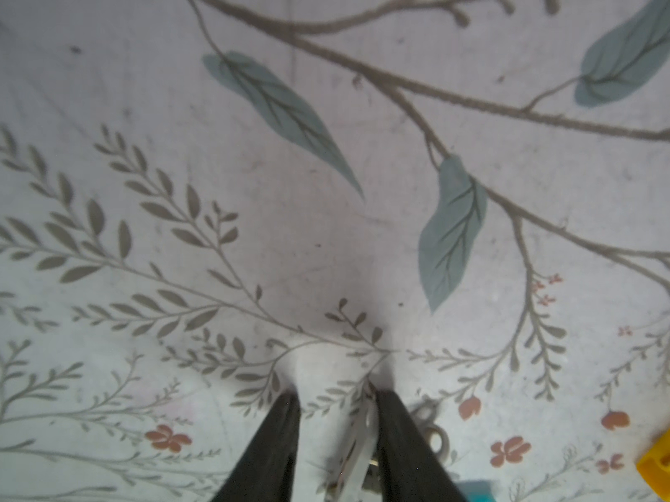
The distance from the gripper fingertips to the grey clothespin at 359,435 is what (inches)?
About 0.4 inches straight-line.
